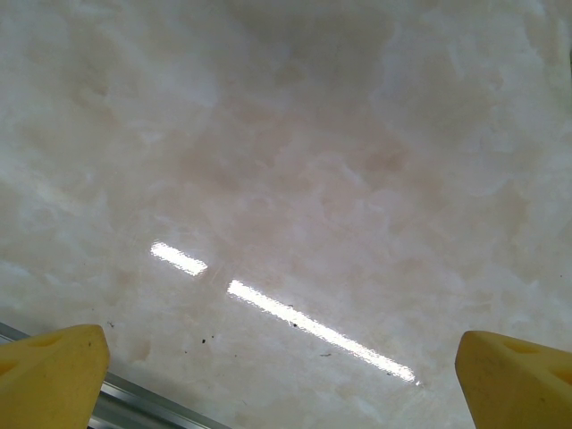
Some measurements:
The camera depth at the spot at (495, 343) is 8.1 cm.
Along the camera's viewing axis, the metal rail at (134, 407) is 22.3 cm out.
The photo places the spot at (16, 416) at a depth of 6.4 cm.
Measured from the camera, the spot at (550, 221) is 20.1 cm away.
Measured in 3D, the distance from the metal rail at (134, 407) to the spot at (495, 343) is 22.2 cm.
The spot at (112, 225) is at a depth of 19.5 cm.
